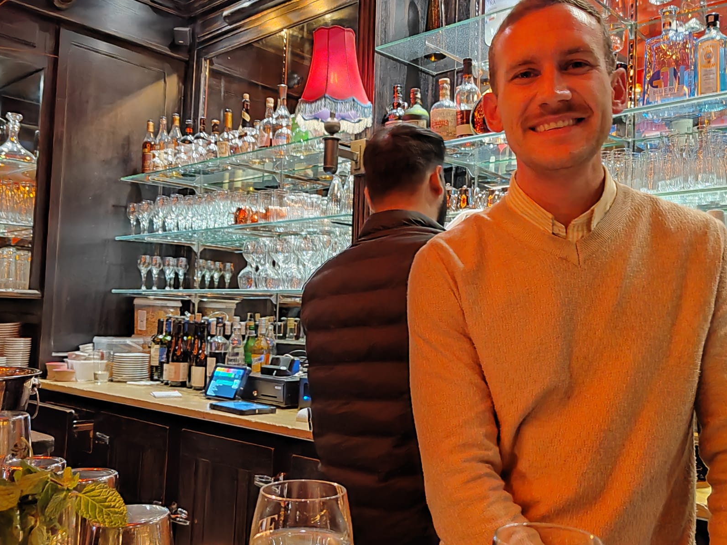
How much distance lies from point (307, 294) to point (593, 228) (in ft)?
3.02

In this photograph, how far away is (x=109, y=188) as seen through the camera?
14.7 ft

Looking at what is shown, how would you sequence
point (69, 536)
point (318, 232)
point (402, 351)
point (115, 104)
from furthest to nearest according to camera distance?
point (115, 104)
point (318, 232)
point (402, 351)
point (69, 536)

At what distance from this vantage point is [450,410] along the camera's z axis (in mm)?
1182

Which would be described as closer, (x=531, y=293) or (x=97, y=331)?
(x=531, y=293)

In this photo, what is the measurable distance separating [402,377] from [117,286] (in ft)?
10.8

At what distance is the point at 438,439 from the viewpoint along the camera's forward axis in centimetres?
119

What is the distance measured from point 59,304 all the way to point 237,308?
107cm

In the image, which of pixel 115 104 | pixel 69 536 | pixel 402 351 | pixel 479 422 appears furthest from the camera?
pixel 115 104

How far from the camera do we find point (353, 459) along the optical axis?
1765 millimetres

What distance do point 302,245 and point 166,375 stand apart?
1071 millimetres

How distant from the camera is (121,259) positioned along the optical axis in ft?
14.9

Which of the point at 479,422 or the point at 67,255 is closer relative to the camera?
the point at 479,422

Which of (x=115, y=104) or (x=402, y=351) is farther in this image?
(x=115, y=104)

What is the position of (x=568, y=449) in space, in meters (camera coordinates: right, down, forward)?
(0.34, 0.29, 1.15)

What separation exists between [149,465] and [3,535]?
8.90 ft

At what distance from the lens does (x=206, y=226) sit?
4141mm

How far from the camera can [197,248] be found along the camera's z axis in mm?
4578

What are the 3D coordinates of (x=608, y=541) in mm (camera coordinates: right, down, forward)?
(392, 430, 1111)

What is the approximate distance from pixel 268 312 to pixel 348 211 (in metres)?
0.91

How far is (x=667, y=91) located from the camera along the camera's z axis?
7.91 feet

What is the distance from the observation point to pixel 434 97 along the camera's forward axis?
11.0 ft

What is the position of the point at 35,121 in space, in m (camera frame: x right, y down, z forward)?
(-2.00, -0.92, 4.28)
